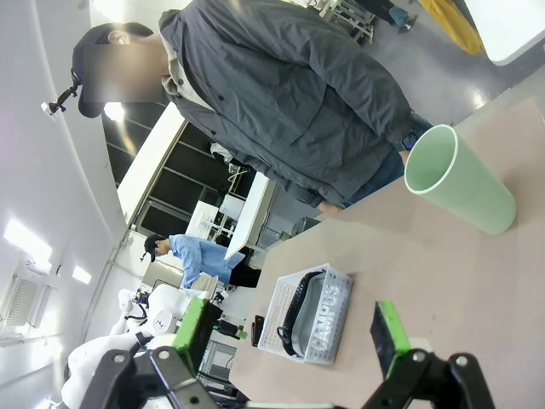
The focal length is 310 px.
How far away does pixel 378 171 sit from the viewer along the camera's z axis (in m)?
0.765

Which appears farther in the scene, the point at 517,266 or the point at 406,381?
the point at 517,266

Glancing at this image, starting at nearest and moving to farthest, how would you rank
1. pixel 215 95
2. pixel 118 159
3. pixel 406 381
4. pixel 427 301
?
pixel 406 381, pixel 427 301, pixel 215 95, pixel 118 159

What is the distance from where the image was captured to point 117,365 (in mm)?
86

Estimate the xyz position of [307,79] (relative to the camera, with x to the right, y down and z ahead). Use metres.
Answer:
(0.091, -0.302, 0.649)

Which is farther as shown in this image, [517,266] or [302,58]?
[302,58]

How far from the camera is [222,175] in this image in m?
5.367

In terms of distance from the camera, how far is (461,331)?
0.353 m

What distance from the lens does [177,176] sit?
5.315 m

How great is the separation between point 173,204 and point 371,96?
5.172 meters

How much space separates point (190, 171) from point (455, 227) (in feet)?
17.067

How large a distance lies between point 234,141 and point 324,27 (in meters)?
0.396

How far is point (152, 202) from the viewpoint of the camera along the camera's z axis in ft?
17.565

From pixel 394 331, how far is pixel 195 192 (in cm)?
543.3

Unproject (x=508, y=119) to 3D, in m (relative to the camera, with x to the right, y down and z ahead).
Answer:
(0.379, -0.149, 0.366)

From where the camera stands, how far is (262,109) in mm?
688

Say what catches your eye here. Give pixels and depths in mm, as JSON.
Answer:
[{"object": "cup", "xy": [460, 179], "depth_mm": 288}]

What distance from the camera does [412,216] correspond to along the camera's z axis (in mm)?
589
